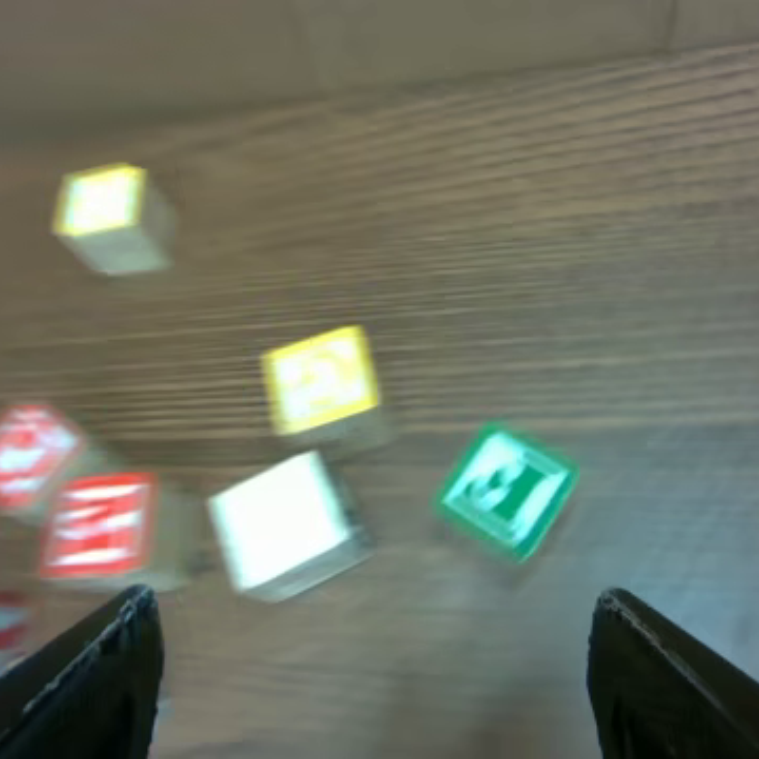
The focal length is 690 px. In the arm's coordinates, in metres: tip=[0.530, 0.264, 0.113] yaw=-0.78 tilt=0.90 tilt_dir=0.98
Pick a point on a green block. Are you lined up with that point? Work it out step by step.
Green block: at (511, 481)
Where the gripper would land if it went straight down: (464, 669)
Offset right in the picture: about 0.019 m
Offset up in the picture: about 0.045 m
Picture right, in the arm's axes = (cos(yaw), sin(yaw)) = (cos(-0.78), sin(-0.78)) = (0.711, -0.703)
Picture up, in the arm's axes = (-sin(yaw), cos(yaw)) = (0.703, 0.711)
Move = offset right * picture right + offset up * picture up = 0.019 * (0.711, -0.703) + 0.045 * (0.703, 0.711) = (0.045, 0.019) m
New position = tip + move = (0.530, 0.264) + (0.045, 0.019) = (0.575, 0.283) m
Length of the move = sqrt(0.045^2 + 0.019^2) = 0.049 m
Lined up (within 0.02 m)? 0.049 >= 0.02, so no
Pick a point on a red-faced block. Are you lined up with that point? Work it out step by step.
Red-faced block: at (121, 530)
Where the gripper would land if it went straight down: (464, 669)
Offset right in the picture: about -0.098 m
Offset up in the picture: about 0.037 m
Picture right, in the arm's axes = (cos(yaw), sin(yaw)) = (cos(-0.78), sin(-0.78)) = (0.711, -0.703)
Picture up, in the arm's axes = (-sin(yaw), cos(yaw)) = (0.703, 0.711)
Move = offset right * picture right + offset up * picture up = -0.098 * (0.711, -0.703) + 0.037 * (0.703, 0.711) = (-0.044, 0.095) m
New position = tip + move = (0.530, 0.264) + (-0.044, 0.095) = (0.486, 0.359) m
Length of the move = sqrt((-0.044)^2 + 0.095^2) = 0.105 m
Lined up (within 0.02 m)? 0.105 >= 0.02, so no
